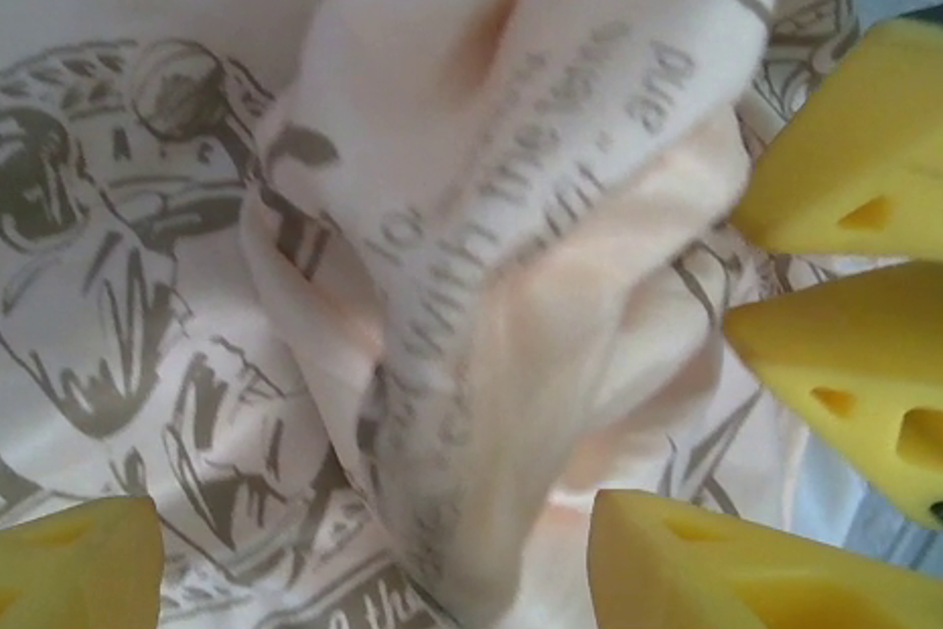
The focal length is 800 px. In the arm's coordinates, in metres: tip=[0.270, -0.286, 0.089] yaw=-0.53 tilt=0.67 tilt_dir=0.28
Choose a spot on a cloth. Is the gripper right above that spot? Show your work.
Cloth: at (366, 86)
Where the gripper would land: (201, 428)
Error right in the picture ≈ 0.012 m
Error up in the picture ≈ 0.059 m
Picture right, in the arm's axes = (cos(yaw), sin(yaw)) = (cos(-0.53), sin(-0.53)) = (0.863, -0.506)
Picture up, in the arm's axes = (-sin(yaw), cos(yaw)) = (0.506, 0.863)
Move = error right * picture right + error up * picture up = 0.012 * (0.863, -0.506) + 0.059 * (0.506, 0.863) = (0.040, 0.045) m
Target = tip + move = (0.270, -0.286) + (0.040, 0.045) = (0.310, -0.241) m
Length of the move = sqrt(0.040^2 + 0.045^2) = 0.060 m
Lined up (within 0.02 m)? 0.060 >= 0.02, so no
